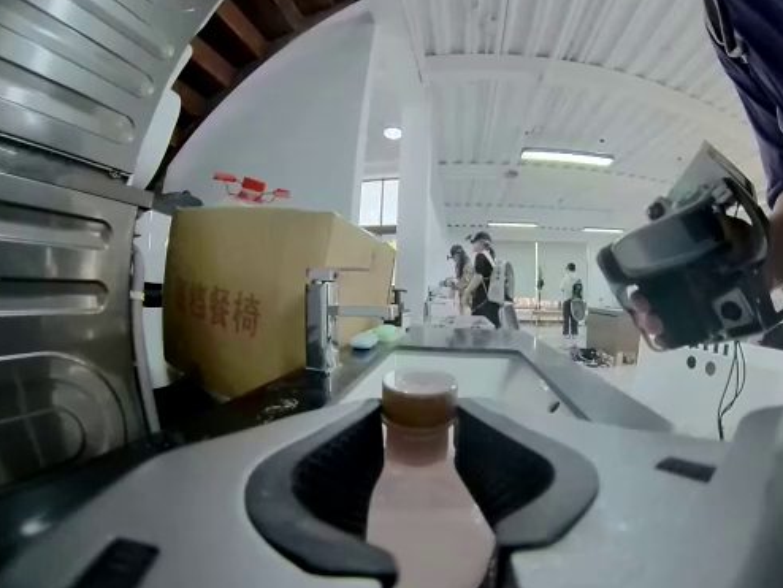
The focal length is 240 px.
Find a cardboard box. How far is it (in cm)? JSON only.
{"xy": [238, 265], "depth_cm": 43.6}
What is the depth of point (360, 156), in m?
1.047
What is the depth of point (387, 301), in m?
0.816
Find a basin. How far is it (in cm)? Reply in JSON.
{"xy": [523, 387], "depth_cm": 37.4}
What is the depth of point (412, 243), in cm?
185.0
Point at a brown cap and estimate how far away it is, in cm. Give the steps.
Position in the image: (414, 398)
Opposite edges: (382, 399), (455, 399)
Apparent span = 455 - 382 = 73 px
Actual span: about 3.2 cm
Depth = focal length * actual span / apparent span = 240 * 3.2 / 73 = 10.5 cm
